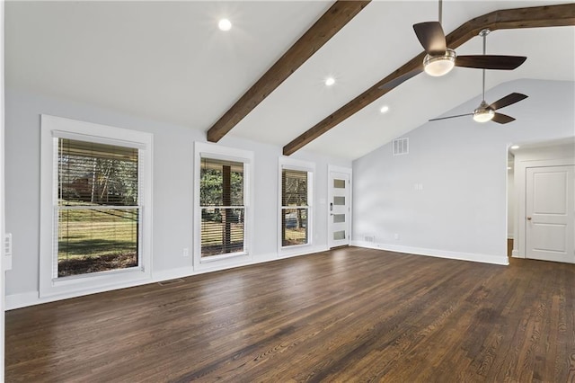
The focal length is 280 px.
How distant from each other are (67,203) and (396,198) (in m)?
6.51

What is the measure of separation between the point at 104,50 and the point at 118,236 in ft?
7.91

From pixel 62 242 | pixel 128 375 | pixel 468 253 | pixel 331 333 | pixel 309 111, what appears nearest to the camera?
pixel 128 375

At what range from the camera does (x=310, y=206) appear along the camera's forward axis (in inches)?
265

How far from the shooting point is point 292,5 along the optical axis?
2875 mm

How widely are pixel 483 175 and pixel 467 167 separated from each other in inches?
13.4

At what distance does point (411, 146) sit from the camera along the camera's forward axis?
6875mm

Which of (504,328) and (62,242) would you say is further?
(62,242)

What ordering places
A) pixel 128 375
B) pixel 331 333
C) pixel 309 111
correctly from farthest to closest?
pixel 309 111 > pixel 331 333 > pixel 128 375

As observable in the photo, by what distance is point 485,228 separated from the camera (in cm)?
580

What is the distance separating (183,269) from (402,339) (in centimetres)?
335

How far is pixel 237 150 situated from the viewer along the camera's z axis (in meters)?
5.30

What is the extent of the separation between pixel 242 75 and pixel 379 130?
387 centimetres

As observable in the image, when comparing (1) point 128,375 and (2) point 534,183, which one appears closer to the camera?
(1) point 128,375

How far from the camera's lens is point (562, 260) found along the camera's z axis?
19.2ft

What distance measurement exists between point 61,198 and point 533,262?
27.4ft

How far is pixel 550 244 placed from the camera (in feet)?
19.7

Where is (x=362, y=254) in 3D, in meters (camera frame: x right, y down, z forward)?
(1.72, 1.45, 6.54)

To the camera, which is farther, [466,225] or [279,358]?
[466,225]

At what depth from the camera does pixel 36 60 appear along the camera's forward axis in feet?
9.57

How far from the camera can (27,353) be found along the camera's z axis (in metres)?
2.29

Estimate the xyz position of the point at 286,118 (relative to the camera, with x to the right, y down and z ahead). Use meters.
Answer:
(-0.02, -1.29, 5.01)

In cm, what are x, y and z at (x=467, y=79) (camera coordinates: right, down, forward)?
(333, -207, 526)
